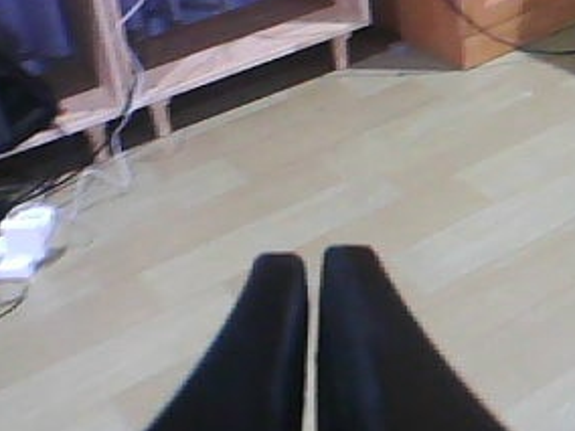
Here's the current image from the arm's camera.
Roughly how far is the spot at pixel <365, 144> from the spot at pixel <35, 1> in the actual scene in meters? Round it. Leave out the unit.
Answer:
0.8
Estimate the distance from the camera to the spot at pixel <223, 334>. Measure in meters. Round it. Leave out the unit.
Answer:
0.1
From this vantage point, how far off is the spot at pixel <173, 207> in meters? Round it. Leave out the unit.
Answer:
1.9
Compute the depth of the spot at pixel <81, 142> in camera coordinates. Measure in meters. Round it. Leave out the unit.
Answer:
2.1
